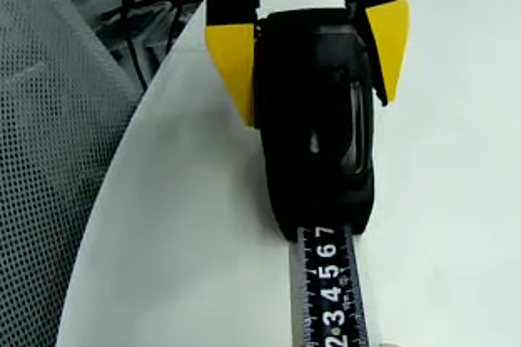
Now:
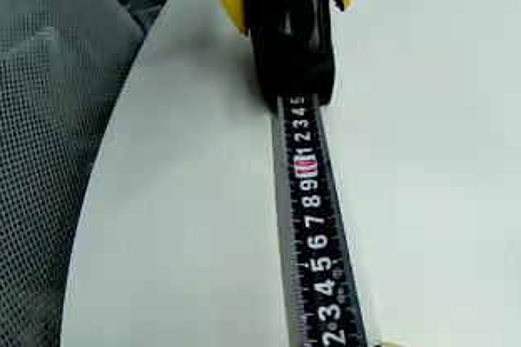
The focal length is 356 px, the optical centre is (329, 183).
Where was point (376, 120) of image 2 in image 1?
[421, 253]
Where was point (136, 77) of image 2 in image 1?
[125, 153]
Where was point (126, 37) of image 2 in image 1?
[118, 94]
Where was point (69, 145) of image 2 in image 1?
[44, 239]
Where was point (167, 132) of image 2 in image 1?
[157, 245]
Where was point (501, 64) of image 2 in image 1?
out of view
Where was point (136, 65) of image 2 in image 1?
[127, 136]
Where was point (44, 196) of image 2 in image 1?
[16, 304]
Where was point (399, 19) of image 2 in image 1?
[443, 96]
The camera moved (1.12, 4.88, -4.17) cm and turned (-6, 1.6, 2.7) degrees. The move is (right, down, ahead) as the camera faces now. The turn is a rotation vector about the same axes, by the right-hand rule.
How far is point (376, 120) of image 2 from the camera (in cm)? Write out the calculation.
Match in image 1: (421, 253)
Lens distortion: small
Corrected for the turn = (421, 253) rotated by (6, -1.6, -2.7) degrees = (411, 211)
Parallax in y = 211 - 120 = 91 px
Pixels from centre = 211 - 183 = 28 px
Depth = (focal length * move down - pixels from centre * move ahead) / parallax = (356 * 4.88 - 28 * (-4.17)) / 91 = (1737.28 - (-116.76)) / 91 = 1854.04 / 91 = 20.4 cm
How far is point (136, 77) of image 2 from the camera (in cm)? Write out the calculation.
Match in image 1: (125, 153)
Lens distortion: too large to triangulate
Depth by eye: about 23.9 cm
